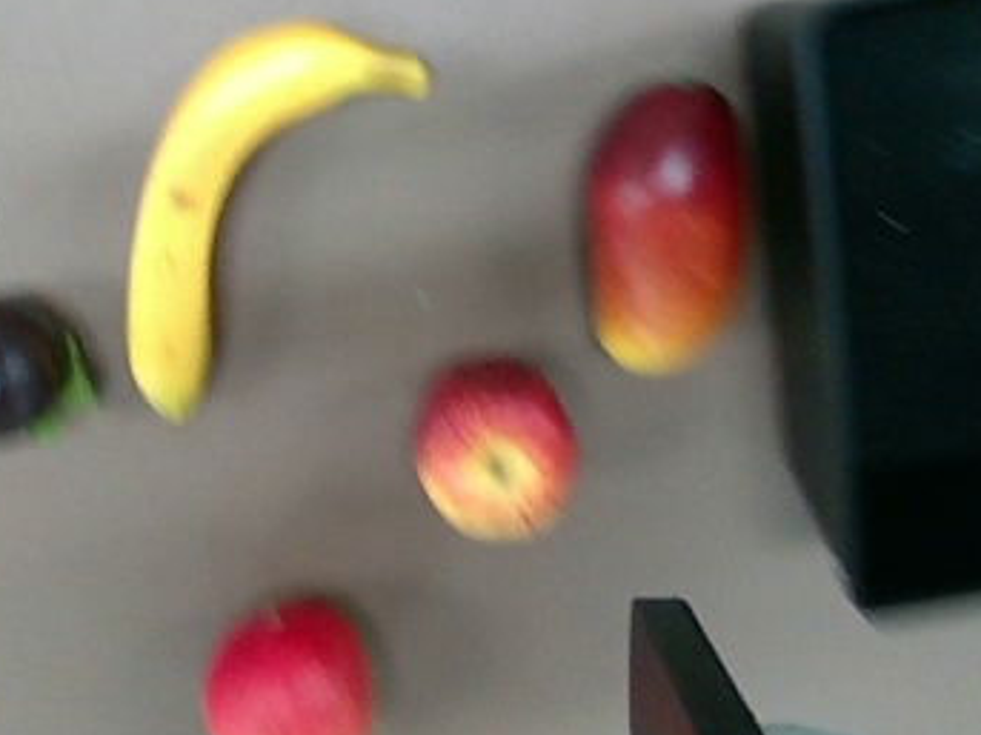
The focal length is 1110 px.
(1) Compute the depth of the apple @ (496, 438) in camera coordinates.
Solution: 444 millimetres
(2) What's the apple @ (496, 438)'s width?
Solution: 65 millimetres
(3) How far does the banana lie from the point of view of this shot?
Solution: 437 millimetres
